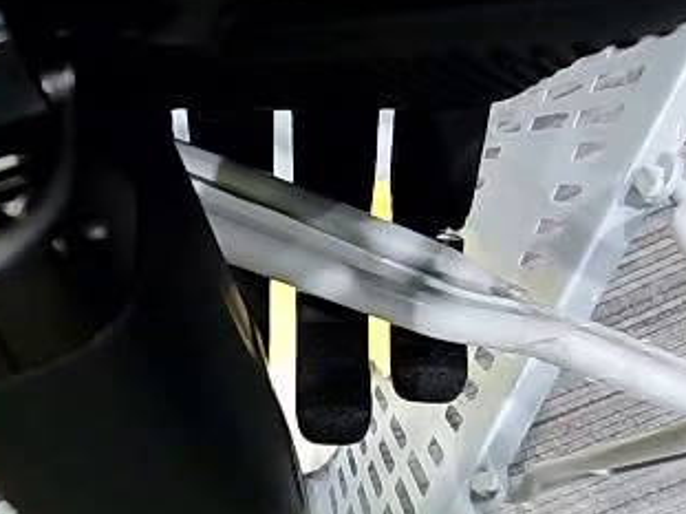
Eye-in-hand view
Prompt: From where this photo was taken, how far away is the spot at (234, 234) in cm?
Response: about 10.0 cm

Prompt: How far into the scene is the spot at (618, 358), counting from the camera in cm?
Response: about 12.8 cm

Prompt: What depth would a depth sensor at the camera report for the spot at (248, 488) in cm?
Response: about 8.6 cm

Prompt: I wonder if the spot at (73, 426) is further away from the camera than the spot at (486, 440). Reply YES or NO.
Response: NO

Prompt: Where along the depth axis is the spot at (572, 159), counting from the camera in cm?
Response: about 25.3 cm

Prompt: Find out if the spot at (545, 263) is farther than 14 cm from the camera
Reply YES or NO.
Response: YES

